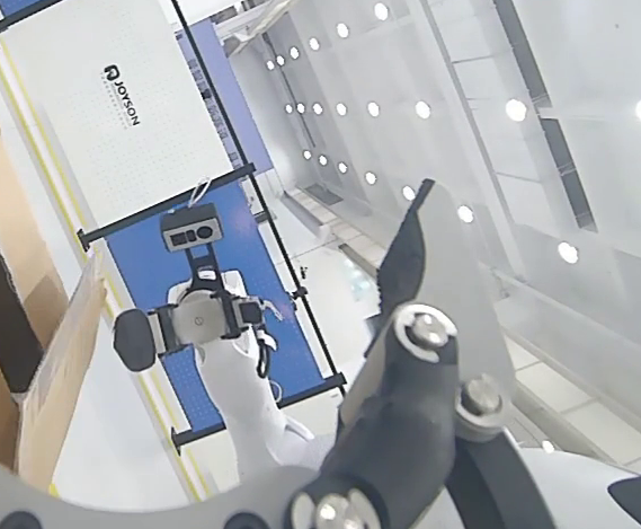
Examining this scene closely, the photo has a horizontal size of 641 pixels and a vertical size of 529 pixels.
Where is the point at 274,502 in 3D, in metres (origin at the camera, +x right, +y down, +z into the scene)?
(-0.006, 0.028, 0.071)

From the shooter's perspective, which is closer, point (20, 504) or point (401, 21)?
point (20, 504)

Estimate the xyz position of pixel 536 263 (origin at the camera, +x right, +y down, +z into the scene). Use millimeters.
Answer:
(2219, -59, 6706)

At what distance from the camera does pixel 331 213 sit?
300.04 inches

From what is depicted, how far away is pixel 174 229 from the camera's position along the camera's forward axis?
0.57 meters

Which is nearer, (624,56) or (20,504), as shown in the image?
(20,504)

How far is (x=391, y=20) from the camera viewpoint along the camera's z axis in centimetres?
649.0

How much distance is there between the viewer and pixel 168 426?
3642 millimetres

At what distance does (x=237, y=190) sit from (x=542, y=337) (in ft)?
15.31

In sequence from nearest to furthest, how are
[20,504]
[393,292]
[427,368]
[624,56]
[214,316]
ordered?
[20,504] → [427,368] → [393,292] → [214,316] → [624,56]

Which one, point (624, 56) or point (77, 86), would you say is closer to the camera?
point (77, 86)

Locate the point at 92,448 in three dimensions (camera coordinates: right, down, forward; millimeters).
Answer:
(-985, 837, 2383)

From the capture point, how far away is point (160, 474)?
10.617 feet

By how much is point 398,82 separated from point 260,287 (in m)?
4.41

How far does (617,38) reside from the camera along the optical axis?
4769 mm

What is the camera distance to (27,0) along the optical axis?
2676 millimetres

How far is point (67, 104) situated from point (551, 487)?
308.3cm

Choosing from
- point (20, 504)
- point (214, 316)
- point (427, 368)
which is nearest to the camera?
point (20, 504)

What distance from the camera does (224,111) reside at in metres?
3.24

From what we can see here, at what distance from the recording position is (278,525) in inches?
2.71

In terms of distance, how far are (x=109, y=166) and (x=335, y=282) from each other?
420.1cm

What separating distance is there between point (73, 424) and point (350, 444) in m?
2.50

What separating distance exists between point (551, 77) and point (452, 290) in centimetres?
590.2
